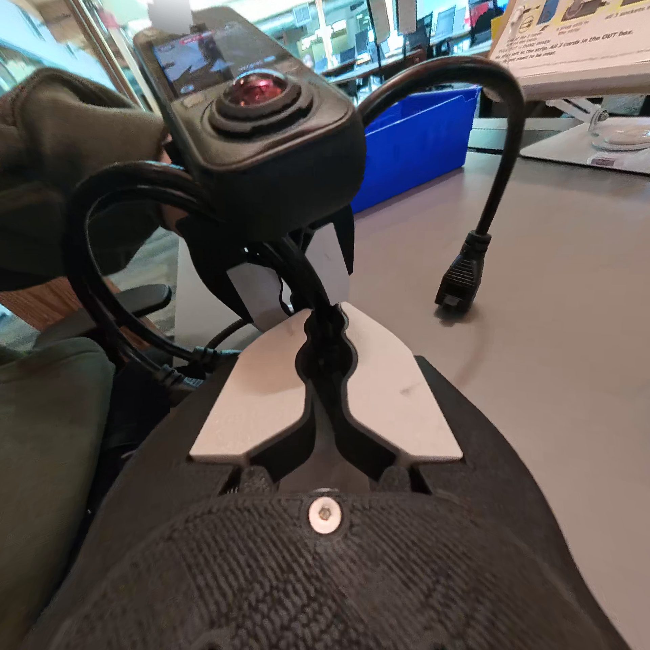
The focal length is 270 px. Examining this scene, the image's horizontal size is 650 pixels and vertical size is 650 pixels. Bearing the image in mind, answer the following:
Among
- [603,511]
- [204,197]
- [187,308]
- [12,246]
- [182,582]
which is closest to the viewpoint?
[182,582]

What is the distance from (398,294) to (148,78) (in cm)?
23.8

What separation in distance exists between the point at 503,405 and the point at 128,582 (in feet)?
0.65

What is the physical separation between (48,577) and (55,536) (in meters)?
0.02

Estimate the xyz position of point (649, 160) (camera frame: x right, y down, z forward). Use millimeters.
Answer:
(380, -193, 319)

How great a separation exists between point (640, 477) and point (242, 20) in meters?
0.26

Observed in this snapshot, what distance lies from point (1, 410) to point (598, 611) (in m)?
0.37

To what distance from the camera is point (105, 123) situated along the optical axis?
0.16m

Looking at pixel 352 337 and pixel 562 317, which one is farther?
pixel 562 317

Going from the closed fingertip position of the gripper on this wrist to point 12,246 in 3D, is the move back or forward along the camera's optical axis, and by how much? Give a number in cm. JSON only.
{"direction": "forward", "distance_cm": 5.2}

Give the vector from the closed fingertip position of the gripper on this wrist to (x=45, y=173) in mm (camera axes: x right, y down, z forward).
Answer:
(-170, -84, 21)

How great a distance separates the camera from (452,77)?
0.327 ft

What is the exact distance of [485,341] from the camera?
21.2 cm

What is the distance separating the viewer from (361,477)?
16.8cm

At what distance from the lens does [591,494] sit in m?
0.13

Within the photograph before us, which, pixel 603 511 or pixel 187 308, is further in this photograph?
pixel 187 308

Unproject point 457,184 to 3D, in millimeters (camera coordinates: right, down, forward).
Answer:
(207, -220, 427)

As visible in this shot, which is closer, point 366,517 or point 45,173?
point 366,517

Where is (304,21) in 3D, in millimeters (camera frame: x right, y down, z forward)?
(-338, -4936, 4431)

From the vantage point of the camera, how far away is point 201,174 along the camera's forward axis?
0.06 meters

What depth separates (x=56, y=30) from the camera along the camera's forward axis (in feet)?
13.76

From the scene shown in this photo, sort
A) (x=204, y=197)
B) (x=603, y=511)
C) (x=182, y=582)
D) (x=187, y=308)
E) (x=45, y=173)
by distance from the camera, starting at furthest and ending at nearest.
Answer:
1. (x=187, y=308)
2. (x=45, y=173)
3. (x=603, y=511)
4. (x=204, y=197)
5. (x=182, y=582)

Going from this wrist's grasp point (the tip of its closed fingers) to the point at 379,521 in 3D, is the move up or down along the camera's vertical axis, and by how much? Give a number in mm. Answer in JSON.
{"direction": "down", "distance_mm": 43}

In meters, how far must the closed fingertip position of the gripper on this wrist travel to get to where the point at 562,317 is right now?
0.19

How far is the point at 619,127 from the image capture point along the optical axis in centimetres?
39.4

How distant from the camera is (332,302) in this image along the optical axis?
0.636ft

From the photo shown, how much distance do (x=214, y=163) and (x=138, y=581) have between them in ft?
0.25
